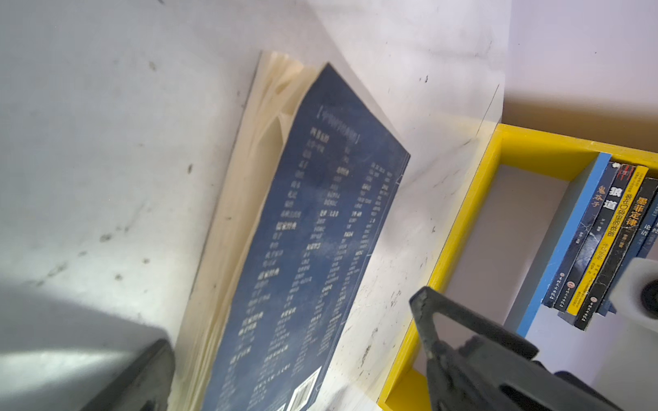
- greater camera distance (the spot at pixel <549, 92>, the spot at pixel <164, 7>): the spot at pixel <549, 92>
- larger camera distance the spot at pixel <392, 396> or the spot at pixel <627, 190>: the spot at pixel <392, 396>
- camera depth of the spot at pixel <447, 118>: 25.7 cm
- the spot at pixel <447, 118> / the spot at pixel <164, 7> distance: 24.6 cm
